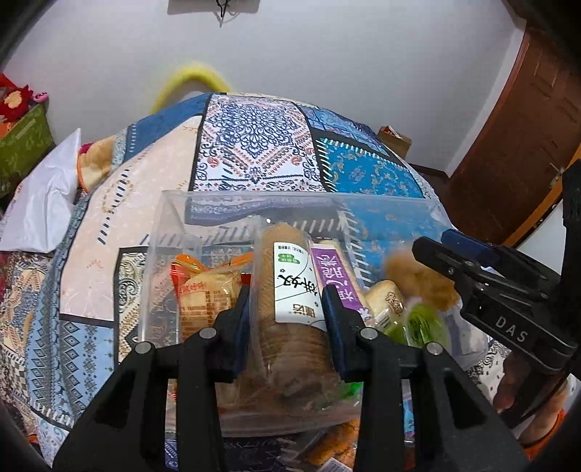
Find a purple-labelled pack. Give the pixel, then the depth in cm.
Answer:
(335, 278), 15.3 cm

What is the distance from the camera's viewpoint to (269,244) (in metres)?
0.13

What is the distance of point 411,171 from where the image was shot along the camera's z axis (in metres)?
0.42

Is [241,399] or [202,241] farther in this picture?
[202,241]

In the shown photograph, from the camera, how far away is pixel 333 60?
87.7 cm

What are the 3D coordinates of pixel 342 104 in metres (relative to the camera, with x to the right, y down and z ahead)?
(0.301, -0.754, 1.116)

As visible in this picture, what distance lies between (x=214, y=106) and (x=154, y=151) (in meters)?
0.12

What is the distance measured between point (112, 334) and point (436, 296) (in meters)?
0.28

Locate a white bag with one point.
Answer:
[47, 203]

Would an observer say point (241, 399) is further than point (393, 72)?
No

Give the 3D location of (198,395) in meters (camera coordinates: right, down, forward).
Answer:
(-0.026, 0.045, 0.047)

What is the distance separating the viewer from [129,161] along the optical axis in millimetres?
258

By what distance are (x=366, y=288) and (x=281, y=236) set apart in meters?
0.12

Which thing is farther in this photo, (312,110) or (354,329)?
(312,110)

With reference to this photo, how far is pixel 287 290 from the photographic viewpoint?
10.2 cm

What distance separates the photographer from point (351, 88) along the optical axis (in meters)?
1.03

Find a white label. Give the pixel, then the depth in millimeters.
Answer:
(291, 286), 104 millimeters

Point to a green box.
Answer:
[22,145]

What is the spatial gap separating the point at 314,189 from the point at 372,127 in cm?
129.0

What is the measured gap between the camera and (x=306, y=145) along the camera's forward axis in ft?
1.03

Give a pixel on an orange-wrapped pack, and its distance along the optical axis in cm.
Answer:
(203, 293), 11.3 cm

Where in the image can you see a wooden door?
[527, 127]

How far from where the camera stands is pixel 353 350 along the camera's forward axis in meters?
0.07
